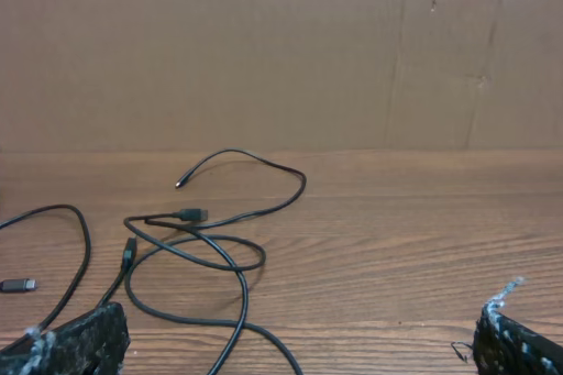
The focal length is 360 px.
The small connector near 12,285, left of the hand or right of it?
Left.
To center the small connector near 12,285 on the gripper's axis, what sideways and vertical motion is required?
Left by 27.1 centimetres, down by 14.3 centimetres.
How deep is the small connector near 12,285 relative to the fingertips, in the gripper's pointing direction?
18.6 centimetres.
